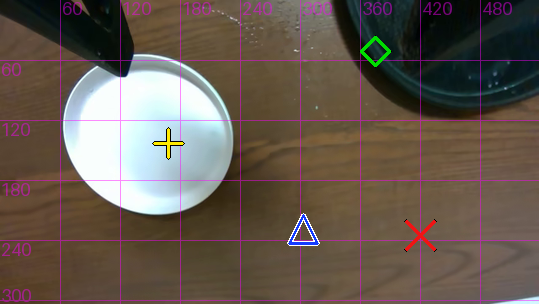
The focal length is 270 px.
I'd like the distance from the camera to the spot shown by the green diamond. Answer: It's roughly 318 mm from the lens.
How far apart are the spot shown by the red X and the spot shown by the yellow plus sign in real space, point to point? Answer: Looks like 389 mm.
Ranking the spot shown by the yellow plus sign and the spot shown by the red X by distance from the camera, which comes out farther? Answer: I think the spot shown by the red X.
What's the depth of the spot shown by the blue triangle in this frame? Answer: 398 mm.
